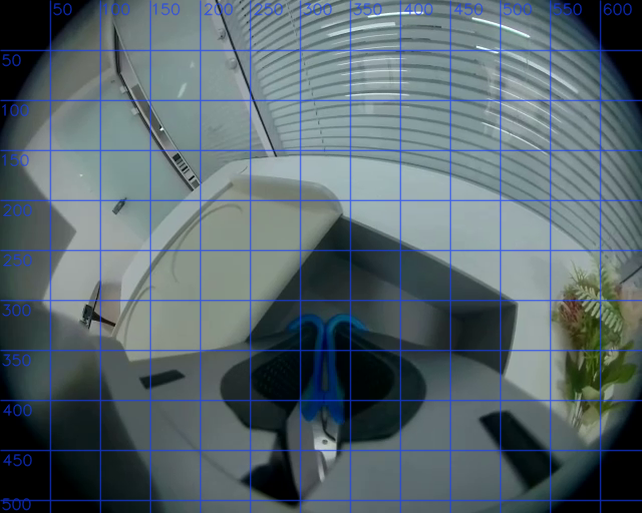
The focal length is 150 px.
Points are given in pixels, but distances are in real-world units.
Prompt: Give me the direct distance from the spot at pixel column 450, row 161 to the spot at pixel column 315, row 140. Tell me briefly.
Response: Roughly 0.289 m in a straight line.

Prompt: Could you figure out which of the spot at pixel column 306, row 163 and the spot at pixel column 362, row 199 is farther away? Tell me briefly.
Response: It would be the spot at pixel column 306, row 163.

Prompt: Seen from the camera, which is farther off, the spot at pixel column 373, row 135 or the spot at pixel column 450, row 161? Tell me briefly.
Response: That would be the spot at pixel column 373, row 135.

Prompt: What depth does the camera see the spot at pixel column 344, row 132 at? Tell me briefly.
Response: Approximately 0.262 m.

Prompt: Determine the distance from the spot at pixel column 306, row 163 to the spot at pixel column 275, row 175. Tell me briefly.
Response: Roughly 0.067 m in a straight line.

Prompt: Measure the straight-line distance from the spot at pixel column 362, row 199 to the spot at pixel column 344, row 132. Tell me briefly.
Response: Roughly 0.197 m.

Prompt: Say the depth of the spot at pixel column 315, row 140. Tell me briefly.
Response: 0.310 m.

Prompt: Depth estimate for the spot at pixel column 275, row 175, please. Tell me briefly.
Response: I'd say 0.279 m.

